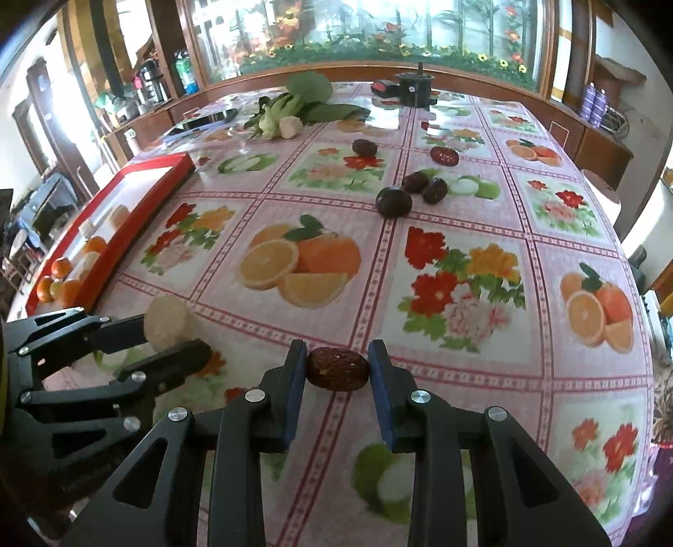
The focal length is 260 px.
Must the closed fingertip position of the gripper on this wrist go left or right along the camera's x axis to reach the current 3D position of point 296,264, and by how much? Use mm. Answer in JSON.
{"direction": "left", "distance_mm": 28}

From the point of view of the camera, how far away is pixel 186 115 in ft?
3.625

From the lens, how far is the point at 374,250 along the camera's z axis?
0.593ft

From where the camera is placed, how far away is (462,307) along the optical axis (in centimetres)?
14.7

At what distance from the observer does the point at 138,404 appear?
0.073 m

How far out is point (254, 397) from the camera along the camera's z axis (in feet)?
0.251

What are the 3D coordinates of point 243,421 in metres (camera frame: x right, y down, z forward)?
(-0.027, 0.042, 0.066)

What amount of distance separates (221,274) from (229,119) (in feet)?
1.336

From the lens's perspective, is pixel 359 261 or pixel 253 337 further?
pixel 359 261

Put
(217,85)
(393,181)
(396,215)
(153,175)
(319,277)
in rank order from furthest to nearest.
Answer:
(217,85) > (153,175) > (393,181) > (396,215) > (319,277)

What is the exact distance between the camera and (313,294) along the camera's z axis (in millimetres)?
165

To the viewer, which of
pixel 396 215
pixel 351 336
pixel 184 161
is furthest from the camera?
pixel 184 161

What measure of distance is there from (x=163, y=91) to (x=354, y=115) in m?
1.703

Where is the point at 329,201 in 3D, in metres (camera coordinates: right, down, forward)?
(-0.004, -0.069, 0.217)

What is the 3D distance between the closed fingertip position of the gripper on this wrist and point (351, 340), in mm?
18

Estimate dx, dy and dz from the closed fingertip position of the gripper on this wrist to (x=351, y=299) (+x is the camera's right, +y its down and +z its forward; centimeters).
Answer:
(0.9, -2.5, 3.1)

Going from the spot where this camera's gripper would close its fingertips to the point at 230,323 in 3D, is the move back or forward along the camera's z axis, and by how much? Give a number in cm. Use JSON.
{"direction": "forward", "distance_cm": 2.9}

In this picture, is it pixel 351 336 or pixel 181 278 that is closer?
pixel 351 336

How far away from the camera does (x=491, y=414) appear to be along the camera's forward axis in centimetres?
6.4

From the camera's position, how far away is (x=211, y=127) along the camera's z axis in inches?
16.02

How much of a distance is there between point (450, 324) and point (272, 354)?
107mm

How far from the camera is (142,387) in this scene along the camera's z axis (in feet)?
0.258

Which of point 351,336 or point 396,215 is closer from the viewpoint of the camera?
point 351,336

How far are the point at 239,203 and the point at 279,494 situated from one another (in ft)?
0.771

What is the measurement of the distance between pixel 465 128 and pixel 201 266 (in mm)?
384

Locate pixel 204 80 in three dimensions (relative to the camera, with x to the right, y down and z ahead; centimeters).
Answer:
(-74.5, -114.6, 100.2)

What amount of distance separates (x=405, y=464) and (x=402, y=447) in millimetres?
55
